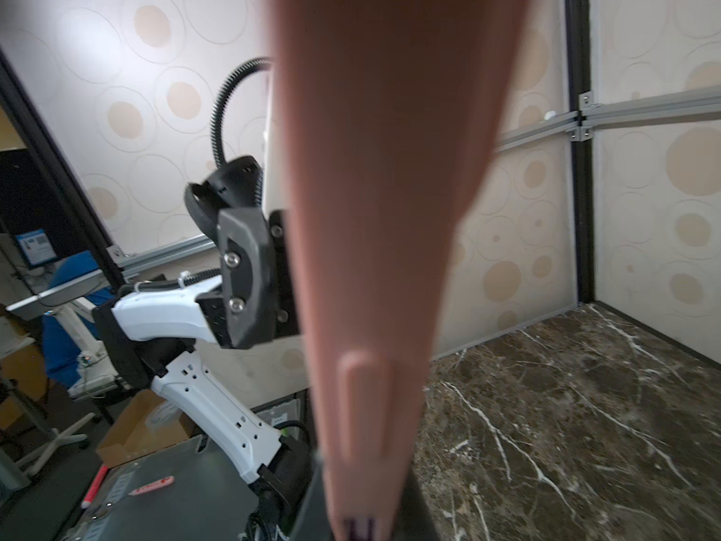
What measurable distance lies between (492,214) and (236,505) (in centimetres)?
77.4

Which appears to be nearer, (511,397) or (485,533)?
(485,533)

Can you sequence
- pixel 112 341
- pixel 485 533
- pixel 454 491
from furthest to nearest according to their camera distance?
pixel 454 491 > pixel 485 533 > pixel 112 341

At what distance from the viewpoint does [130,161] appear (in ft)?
1.980

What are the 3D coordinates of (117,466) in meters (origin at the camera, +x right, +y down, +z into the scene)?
(-0.580, 0.439, 0.763)

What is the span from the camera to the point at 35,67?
0.541 m

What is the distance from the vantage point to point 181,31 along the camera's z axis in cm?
55.6

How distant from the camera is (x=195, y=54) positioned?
0.569 m

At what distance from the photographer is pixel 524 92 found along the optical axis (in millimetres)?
673

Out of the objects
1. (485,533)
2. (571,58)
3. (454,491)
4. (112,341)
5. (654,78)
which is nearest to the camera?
(112,341)

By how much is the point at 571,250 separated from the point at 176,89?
0.947 metres

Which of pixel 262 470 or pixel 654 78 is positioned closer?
pixel 262 470

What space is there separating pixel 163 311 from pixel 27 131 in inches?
19.06

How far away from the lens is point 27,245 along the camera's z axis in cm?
68.8

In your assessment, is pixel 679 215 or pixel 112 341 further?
pixel 679 215

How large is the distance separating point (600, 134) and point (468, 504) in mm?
730

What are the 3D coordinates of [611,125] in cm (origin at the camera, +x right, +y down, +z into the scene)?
(52.0, -28.0, 64.3)

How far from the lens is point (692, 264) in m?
0.570

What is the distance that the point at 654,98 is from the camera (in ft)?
1.733

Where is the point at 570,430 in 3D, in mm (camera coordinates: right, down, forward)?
(352, 250, 522)

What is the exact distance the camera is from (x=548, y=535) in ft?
1.354

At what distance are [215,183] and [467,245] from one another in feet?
2.097

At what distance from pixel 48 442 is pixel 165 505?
2.486 metres
